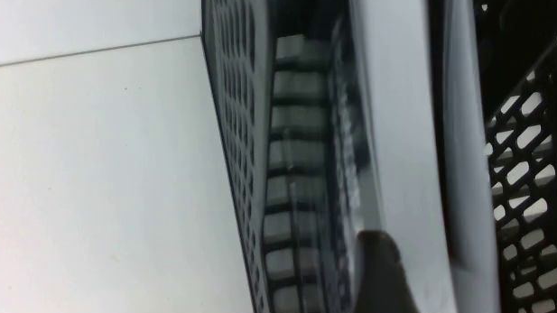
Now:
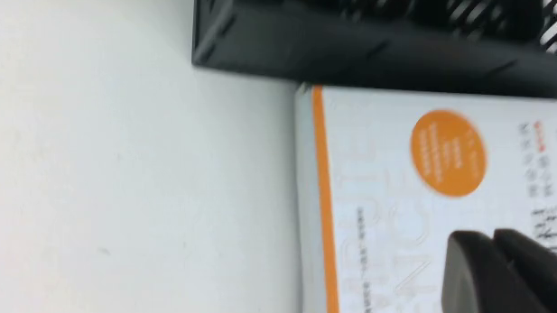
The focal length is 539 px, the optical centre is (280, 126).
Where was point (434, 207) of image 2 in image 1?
out of view
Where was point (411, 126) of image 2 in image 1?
out of view
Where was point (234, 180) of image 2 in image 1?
out of view
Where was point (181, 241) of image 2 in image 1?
out of view
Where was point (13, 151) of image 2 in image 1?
out of view
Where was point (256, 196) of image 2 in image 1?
out of view
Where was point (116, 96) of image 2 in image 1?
out of view
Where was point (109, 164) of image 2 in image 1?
out of view
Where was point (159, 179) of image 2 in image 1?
out of view
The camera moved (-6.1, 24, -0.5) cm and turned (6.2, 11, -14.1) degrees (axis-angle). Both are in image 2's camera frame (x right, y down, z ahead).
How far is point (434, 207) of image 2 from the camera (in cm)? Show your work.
Same point in image 1: out of view, so can't triangulate
Depth by eye ≈ 29.1 cm
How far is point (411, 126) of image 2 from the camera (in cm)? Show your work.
Same point in image 1: out of view, so can't triangulate
Depth by eye ≈ 30.2 cm
